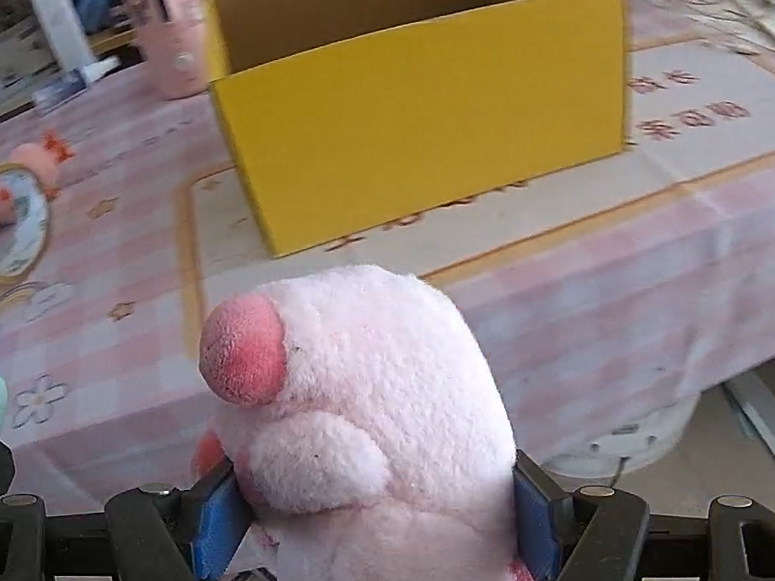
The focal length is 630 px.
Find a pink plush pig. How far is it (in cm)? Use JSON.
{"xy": [372, 411], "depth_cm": 11.2}
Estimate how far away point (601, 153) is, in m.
0.39
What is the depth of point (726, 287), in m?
0.36
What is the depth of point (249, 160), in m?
0.33
